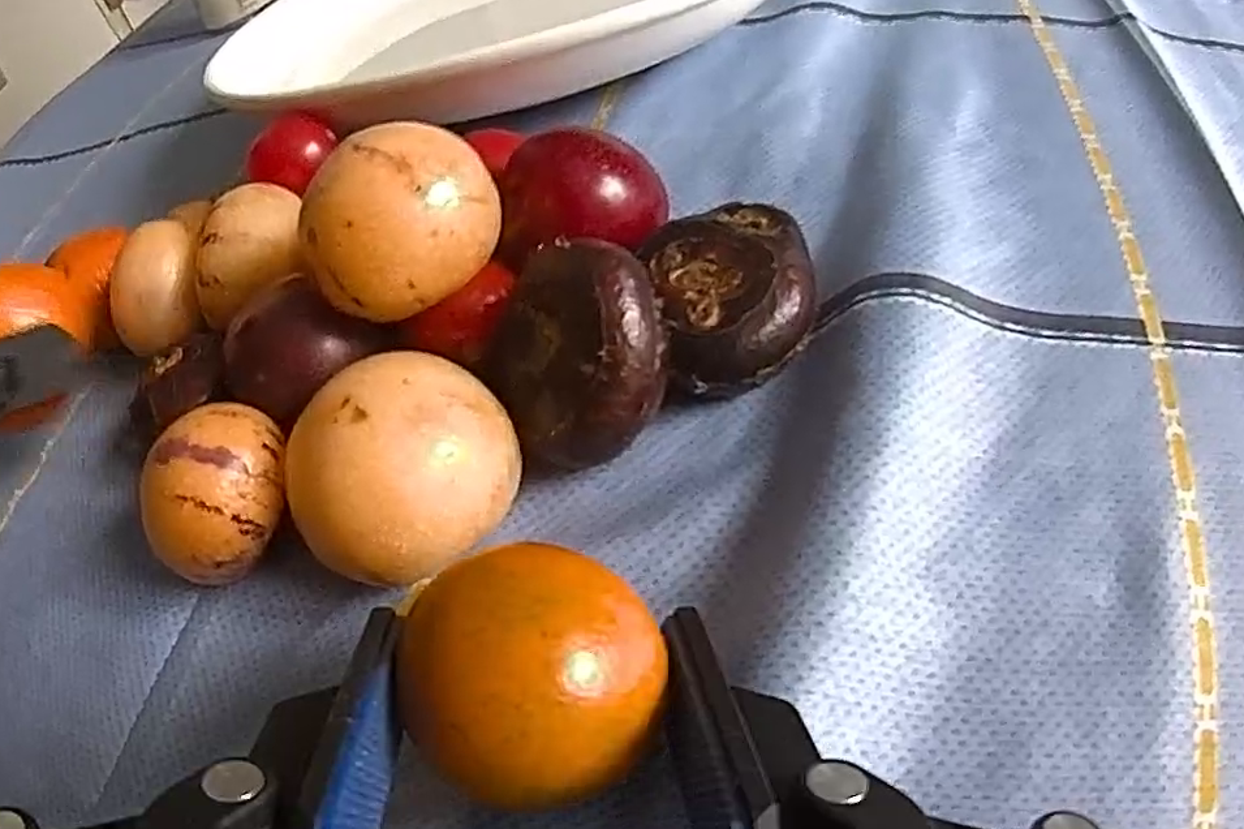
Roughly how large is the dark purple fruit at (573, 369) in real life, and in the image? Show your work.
Physical size ≈ 4.3 cm
Edges: (573, 240), (573, 468)
Apparent size = 468 - 240 = 228 px
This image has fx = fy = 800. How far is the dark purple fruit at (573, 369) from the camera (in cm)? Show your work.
Depth = focal length * physical size / apparent size = 800 * 4.3 / 228 = 15.1 cm
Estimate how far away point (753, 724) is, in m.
0.088
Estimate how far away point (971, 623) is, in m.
0.117
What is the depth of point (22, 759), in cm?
15.5
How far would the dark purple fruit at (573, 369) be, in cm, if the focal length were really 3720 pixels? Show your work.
Depth = focal length * physical size / apparent size = 3720 * 4.3 / 228 = 70.2 cm
